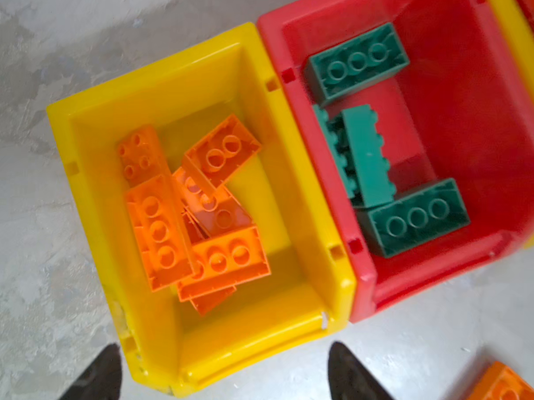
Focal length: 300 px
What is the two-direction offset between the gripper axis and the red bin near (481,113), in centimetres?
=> The gripper should go 15.3 cm to the right and 4.5 cm up.
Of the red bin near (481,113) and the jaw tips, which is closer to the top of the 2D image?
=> The red bin near (481,113) is nearer the top of the 2D image than the jaw tips.
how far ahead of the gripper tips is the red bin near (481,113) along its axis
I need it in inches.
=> 4.3 in from the fingertips.
